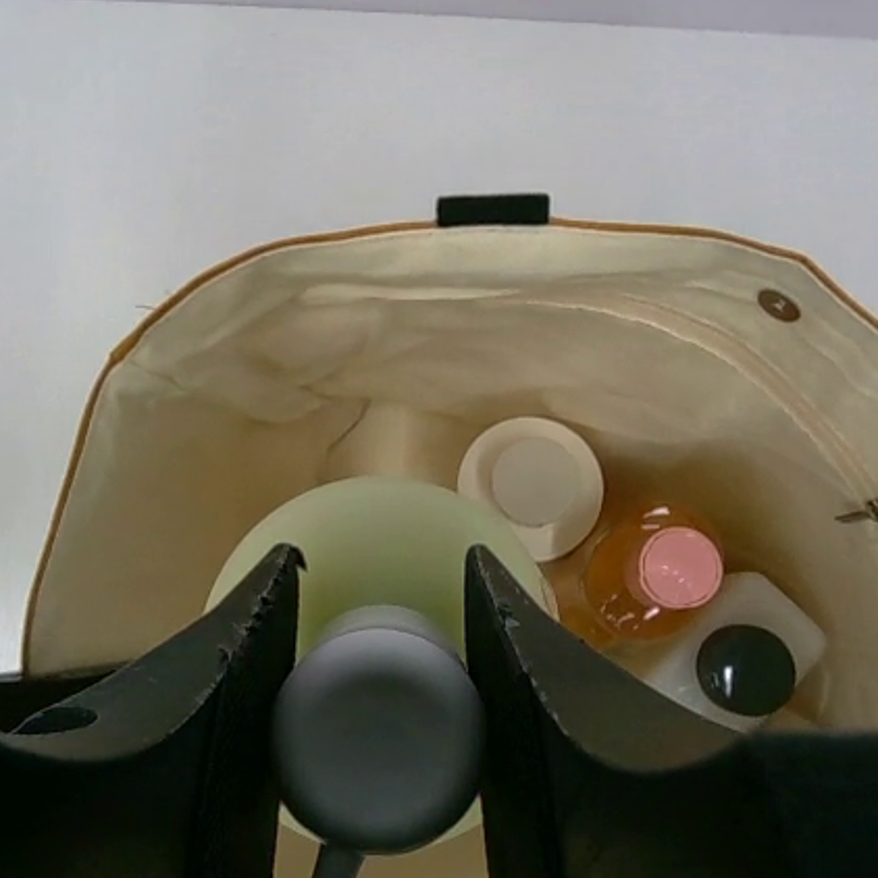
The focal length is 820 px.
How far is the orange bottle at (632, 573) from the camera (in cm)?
33.5
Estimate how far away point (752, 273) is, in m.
0.263
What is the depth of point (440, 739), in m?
0.102
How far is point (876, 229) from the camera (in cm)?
53.9
